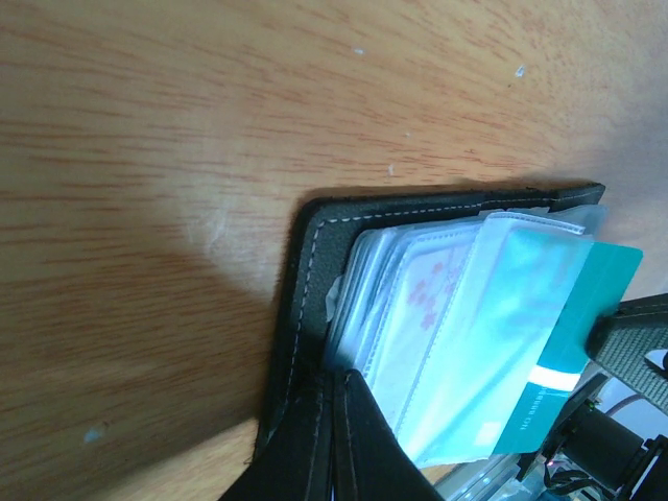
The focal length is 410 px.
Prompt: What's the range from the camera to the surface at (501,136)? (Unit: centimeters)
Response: The depth is 10.4 centimetres.

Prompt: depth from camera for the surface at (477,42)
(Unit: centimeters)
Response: The depth is 8.2 centimetres.

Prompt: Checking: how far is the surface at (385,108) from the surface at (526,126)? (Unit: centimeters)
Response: It's about 5.7 centimetres.

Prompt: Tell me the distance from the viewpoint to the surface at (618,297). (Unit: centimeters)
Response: That's 13.2 centimetres.

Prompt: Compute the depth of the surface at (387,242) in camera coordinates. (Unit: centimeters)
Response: Roughly 8.1 centimetres from the viewpoint.

